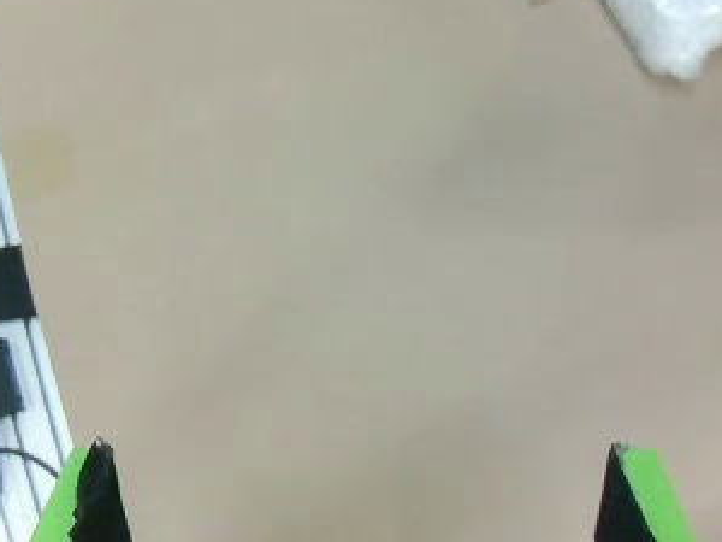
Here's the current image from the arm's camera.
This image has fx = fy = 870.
- Tell me the distance between the camera and the point at x=699, y=230. Measure in meters. A rough figure will do. Number only.
= 0.49
- Tell me the distance between the camera and the point at x=607, y=44. Measure in meters. A rough figure will do. Number only.
= 0.51
- Tell me the distance between the camera and the point at x=39, y=376. Measure in meters. A rough figure will do. Number only.
= 0.64
